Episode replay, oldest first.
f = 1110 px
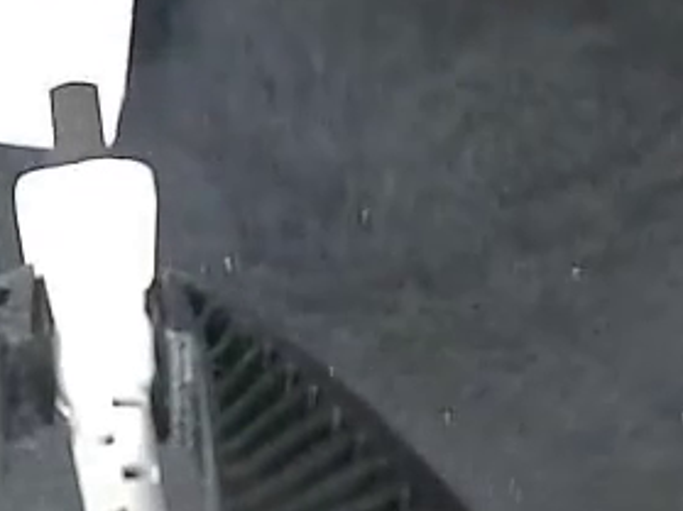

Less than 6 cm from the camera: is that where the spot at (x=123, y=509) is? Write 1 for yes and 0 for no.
0
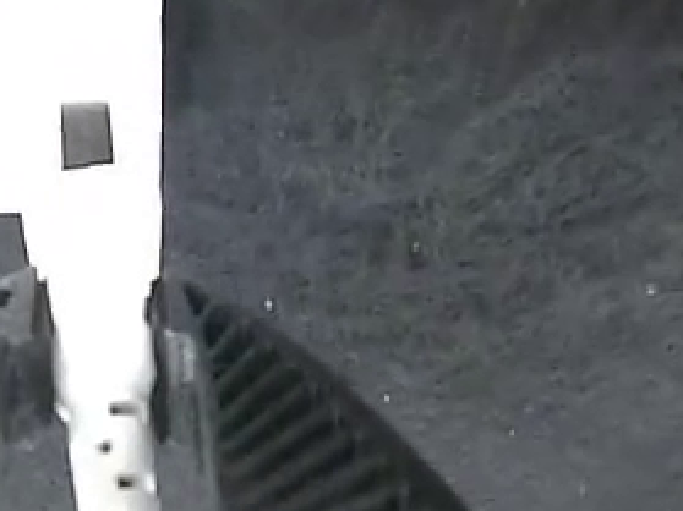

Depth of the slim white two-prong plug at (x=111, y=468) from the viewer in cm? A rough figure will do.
12
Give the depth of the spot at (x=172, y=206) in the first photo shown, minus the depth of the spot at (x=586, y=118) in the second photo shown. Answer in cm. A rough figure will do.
3
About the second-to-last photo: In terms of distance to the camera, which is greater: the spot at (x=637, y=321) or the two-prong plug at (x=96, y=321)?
spot at (x=637, y=321)
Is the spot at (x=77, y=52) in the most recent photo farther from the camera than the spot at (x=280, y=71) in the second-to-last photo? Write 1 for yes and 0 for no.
0
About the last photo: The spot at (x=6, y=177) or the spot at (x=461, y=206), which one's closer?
spot at (x=6, y=177)
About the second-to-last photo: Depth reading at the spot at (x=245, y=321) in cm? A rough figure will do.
12
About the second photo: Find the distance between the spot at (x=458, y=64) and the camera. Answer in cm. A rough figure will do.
15
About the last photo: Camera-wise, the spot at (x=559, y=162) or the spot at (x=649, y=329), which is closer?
spot at (x=559, y=162)
